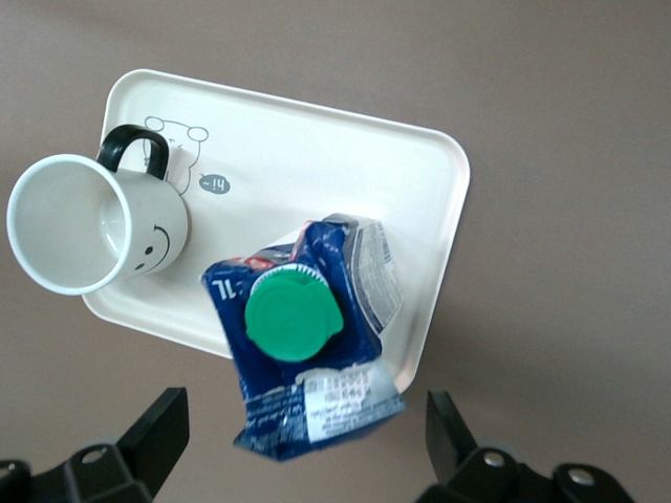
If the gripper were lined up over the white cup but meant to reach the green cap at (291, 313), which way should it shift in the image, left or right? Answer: Right
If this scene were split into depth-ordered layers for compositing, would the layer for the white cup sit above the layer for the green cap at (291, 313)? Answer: No
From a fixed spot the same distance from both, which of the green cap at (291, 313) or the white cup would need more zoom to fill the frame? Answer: The green cap
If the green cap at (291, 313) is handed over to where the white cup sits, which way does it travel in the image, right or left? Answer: Left
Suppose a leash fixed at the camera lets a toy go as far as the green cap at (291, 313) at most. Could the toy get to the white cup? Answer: No
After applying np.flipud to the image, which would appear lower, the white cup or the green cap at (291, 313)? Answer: The white cup
